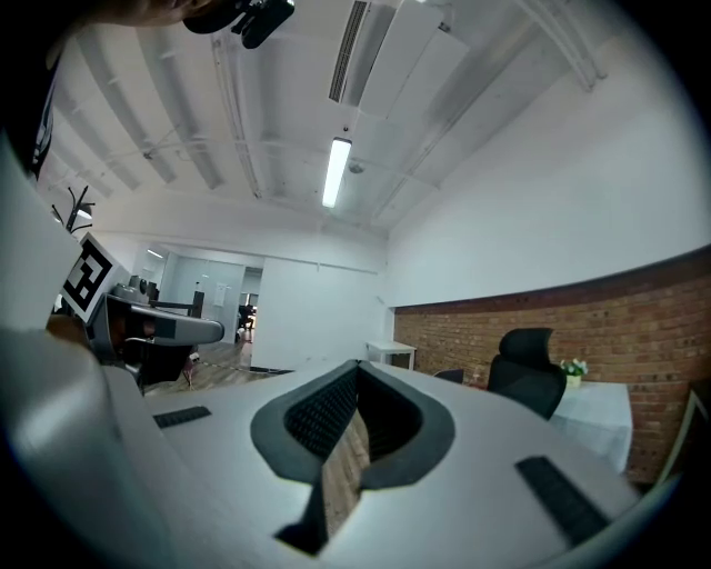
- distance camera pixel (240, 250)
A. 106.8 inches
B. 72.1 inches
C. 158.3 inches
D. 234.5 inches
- A. 106.8 inches
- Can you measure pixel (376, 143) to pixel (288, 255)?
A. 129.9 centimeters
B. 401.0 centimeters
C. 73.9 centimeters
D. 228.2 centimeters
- D. 228.2 centimeters
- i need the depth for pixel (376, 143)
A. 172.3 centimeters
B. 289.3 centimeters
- A. 172.3 centimeters
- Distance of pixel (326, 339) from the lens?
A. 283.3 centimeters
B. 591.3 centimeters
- A. 283.3 centimeters
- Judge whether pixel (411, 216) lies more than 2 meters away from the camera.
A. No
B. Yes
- B. Yes
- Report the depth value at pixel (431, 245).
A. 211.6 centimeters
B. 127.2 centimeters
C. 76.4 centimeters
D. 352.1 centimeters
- A. 211.6 centimeters
